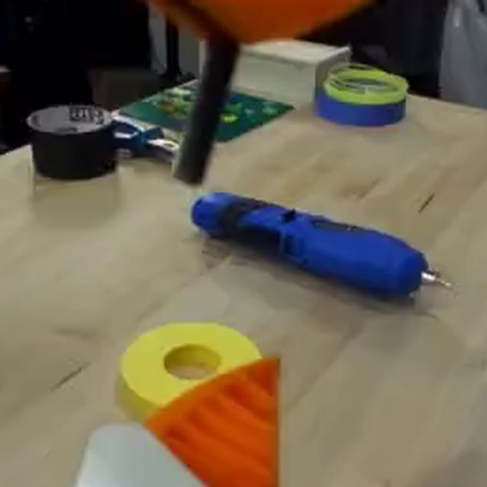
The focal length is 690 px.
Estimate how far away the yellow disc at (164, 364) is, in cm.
46.9
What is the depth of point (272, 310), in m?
0.513
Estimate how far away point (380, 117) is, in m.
0.858
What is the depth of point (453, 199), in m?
0.693
